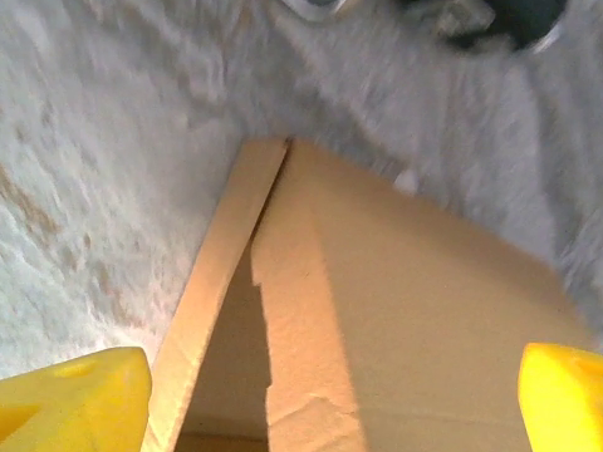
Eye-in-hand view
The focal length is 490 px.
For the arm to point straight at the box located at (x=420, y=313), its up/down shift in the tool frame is 0.051 m down.
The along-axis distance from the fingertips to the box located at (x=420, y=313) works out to 0.079 m.
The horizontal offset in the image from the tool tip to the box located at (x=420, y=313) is 0.034 m right.
